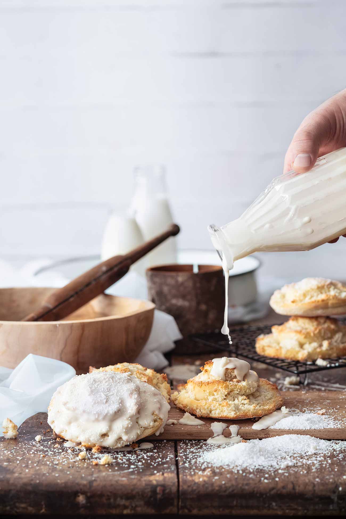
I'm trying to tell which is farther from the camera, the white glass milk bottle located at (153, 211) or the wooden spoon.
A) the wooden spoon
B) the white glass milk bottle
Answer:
B
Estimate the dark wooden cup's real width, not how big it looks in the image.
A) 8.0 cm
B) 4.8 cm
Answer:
A
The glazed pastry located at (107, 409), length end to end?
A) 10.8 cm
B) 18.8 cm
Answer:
A
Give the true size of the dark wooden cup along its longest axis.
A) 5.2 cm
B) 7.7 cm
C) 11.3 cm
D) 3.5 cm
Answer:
C
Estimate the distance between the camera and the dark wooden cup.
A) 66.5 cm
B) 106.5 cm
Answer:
B
